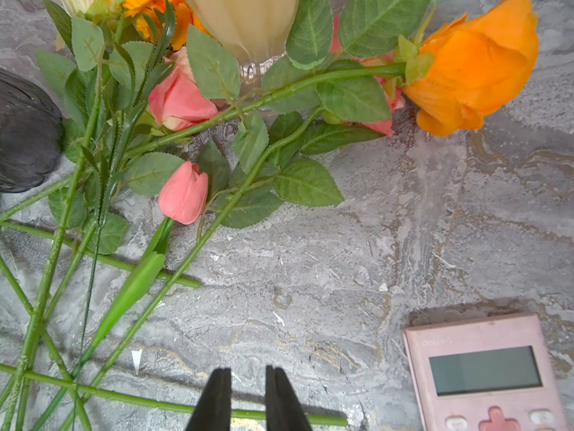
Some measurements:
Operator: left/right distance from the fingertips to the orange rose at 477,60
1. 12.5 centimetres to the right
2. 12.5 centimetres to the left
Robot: 1
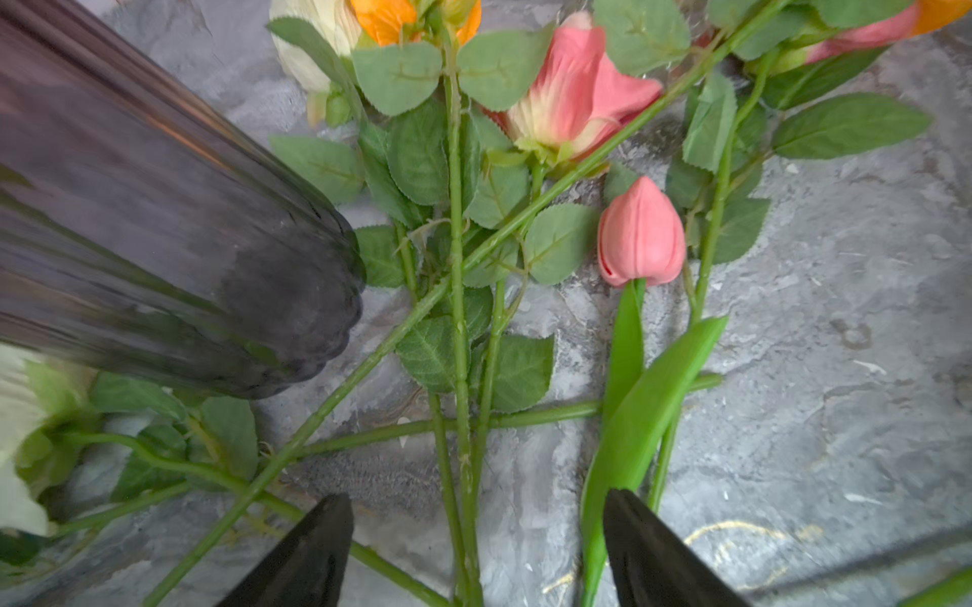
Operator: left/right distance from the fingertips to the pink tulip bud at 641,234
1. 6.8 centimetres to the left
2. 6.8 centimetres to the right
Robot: 2
